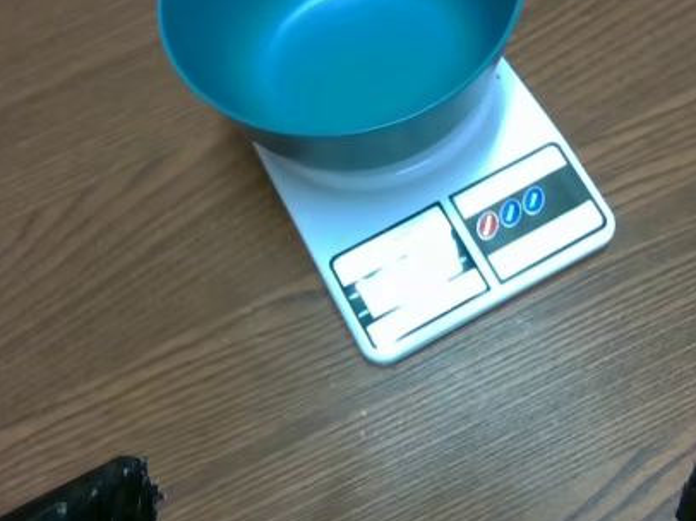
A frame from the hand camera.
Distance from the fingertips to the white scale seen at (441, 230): 213 millimeters.
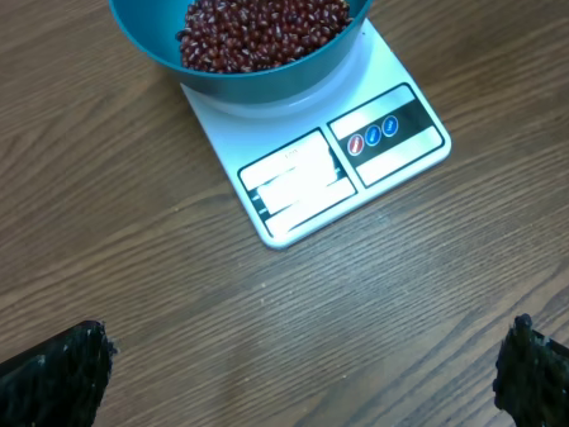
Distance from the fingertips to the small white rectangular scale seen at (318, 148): 210 millimeters.
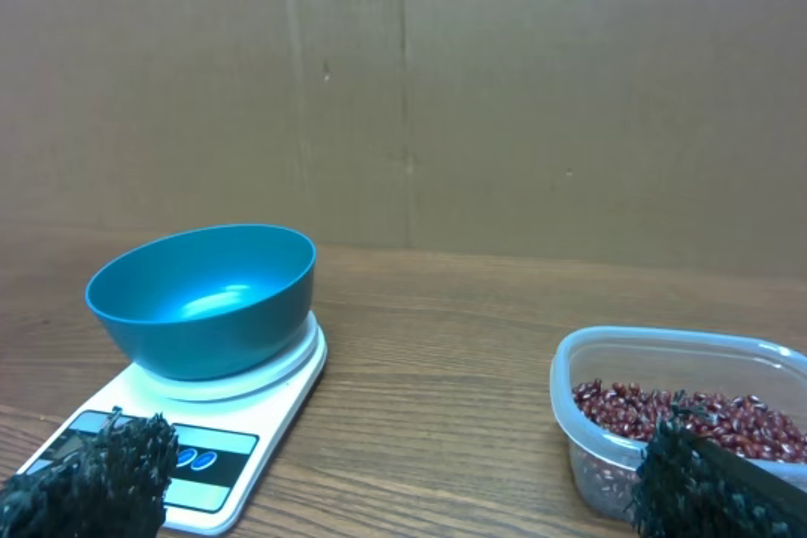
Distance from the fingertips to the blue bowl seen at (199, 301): 396 millimeters.
